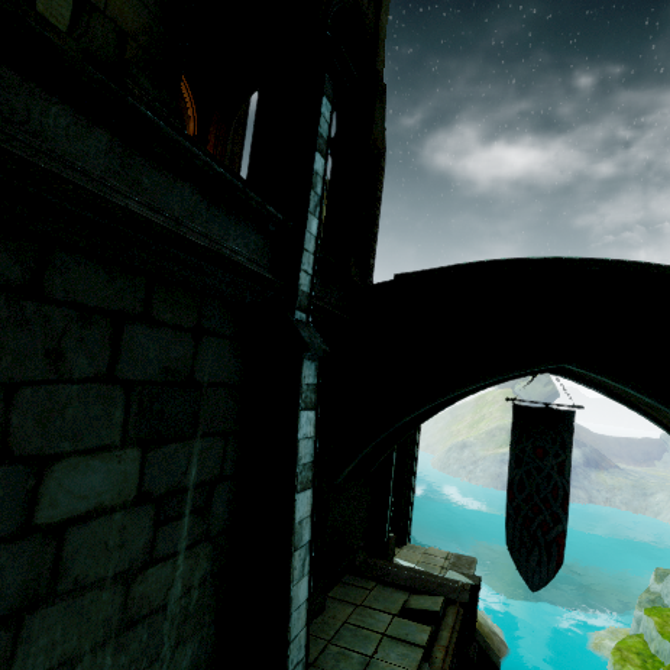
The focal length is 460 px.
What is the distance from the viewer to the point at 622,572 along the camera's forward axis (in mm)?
40190

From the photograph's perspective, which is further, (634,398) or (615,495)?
(615,495)

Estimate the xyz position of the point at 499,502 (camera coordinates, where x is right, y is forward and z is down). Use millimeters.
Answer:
(18858, 52627, 19138)

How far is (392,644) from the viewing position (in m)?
8.54

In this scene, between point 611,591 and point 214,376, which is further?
point 611,591

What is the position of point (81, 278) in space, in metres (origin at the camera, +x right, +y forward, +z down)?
(-2.12, 3.90, -0.47)

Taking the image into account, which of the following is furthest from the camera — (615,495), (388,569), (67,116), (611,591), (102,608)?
(615,495)

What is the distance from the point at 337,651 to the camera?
26.7 feet

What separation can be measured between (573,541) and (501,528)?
22.4ft

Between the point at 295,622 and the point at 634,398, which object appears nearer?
the point at 295,622

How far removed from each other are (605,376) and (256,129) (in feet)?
25.4

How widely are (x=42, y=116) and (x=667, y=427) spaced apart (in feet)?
43.3

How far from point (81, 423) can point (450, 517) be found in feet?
174

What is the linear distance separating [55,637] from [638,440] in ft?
304

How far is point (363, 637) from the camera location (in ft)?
28.4

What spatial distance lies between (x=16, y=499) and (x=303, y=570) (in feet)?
13.7

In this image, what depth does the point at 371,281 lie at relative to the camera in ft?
34.2

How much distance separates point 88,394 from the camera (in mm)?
4050

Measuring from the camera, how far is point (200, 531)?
222 inches

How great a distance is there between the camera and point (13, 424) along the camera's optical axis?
347 centimetres

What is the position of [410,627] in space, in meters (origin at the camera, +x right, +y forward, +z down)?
(1.49, 9.15, 5.79)

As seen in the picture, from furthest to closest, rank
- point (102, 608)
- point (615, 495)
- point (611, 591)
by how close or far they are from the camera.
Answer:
1. point (615, 495)
2. point (611, 591)
3. point (102, 608)

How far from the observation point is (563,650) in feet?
69.9
